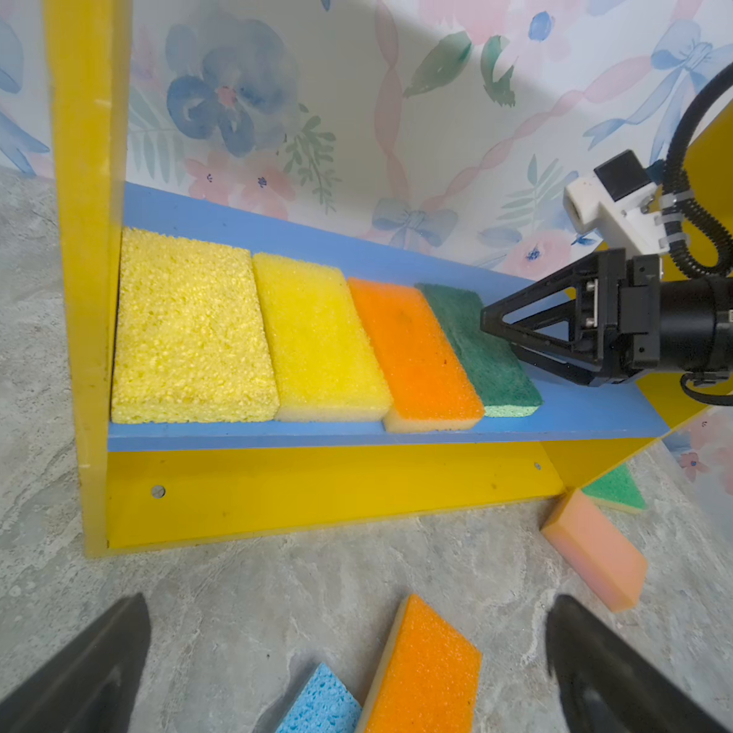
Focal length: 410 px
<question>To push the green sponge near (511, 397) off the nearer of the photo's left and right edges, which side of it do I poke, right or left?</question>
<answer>Left.</answer>
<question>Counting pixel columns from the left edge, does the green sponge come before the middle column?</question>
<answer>No.</answer>
